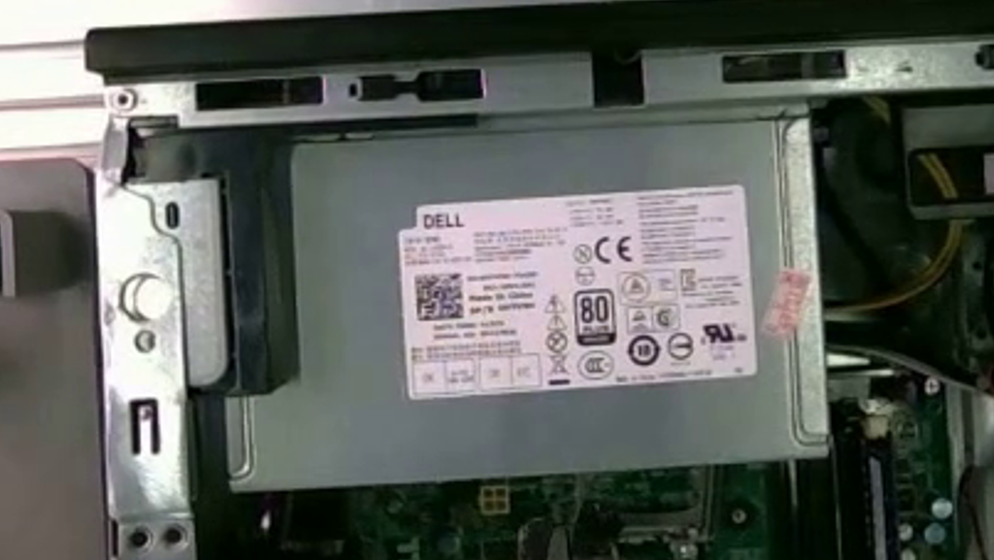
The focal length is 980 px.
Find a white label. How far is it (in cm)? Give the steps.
Position in the image: (612, 289)
Edges: (402, 304), (751, 280)
Size in pixels = √((751 − 402)² + (304 − 280)²) = 350 px
True size ≈ 7.8 cm
Depth = focal length × true size / size in pixels = 980 × 7.8 / 350 = 21.8 cm
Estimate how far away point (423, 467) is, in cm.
21.6
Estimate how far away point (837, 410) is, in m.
0.35
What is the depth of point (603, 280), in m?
0.22
